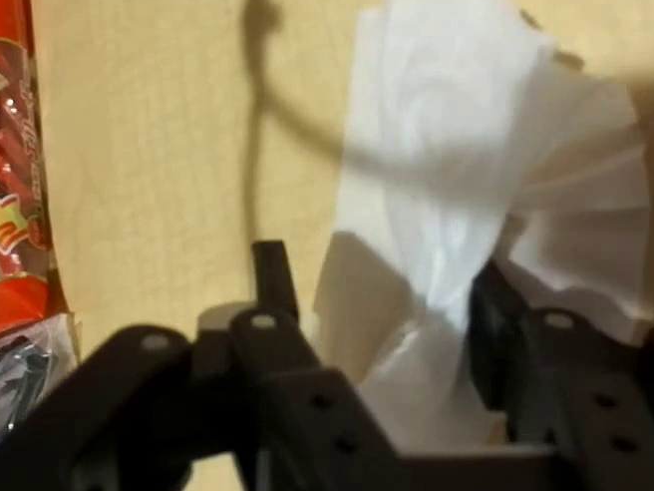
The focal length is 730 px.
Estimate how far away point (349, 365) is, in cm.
19.4
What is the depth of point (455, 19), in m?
0.18
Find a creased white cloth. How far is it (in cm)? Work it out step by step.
Pixel: (493, 138)
Endpoints: (337, 214), (647, 217)
Size in pixels = √((647 - 337)² + (217 - 214)²) = 310 px
Real size ≈ 7.6 cm
Distance from the camera = focal length · real size / size in pixels = 730 · 7.6 / 310 = 17.9 cm
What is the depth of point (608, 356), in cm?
11.7
